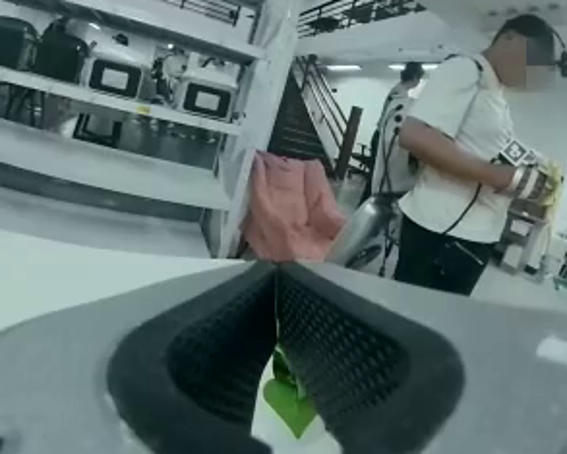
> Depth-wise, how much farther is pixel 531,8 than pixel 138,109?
Relative to pixel 138,109, pixel 531,8 is further back by 0.770 meters.
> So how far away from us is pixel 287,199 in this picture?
As far as I can tell, pixel 287,199 is 2.085 meters from the camera.
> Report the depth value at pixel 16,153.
The z-distance from the camera to pixel 16,153 is 1.155 meters.
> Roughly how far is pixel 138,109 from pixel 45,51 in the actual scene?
Pixel 45,51 lies at a distance from pixel 138,109 of about 0.643 meters.
